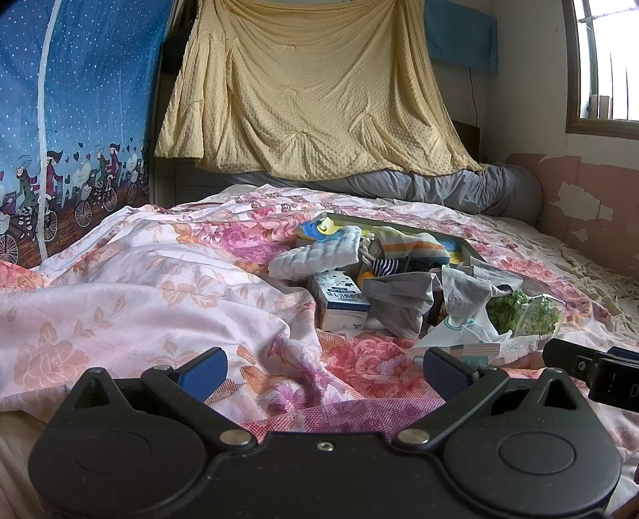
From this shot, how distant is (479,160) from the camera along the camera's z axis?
1915 millimetres

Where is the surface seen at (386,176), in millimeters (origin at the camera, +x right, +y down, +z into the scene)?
(300, -375, 1318)

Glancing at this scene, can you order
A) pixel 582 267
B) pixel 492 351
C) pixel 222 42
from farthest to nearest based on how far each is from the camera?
pixel 222 42, pixel 582 267, pixel 492 351

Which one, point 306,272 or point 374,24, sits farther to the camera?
point 374,24

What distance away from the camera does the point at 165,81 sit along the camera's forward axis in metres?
1.233

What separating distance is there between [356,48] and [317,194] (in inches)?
46.04

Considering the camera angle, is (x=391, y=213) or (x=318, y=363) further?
(x=391, y=213)

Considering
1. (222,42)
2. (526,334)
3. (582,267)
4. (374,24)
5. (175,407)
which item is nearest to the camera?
(175,407)

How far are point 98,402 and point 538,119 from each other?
1.965 metres

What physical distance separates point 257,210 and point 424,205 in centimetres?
67.5

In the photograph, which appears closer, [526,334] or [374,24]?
[526,334]

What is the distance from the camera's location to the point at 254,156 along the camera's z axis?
1.358m

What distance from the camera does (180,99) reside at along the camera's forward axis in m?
1.226

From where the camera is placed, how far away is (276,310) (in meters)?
0.352

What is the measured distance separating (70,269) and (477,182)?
155.5 centimetres

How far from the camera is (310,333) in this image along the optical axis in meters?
0.287

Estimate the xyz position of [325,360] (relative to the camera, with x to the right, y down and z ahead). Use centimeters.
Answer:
(0.6, 9.5, 27.5)

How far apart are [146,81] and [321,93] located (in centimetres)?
94.5

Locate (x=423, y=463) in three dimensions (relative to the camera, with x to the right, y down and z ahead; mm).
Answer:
(20, 40, 47)

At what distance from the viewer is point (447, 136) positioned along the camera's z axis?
1408 millimetres

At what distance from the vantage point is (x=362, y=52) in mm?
1572

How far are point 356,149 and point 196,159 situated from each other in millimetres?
788

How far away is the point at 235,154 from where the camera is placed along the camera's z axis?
1.356m
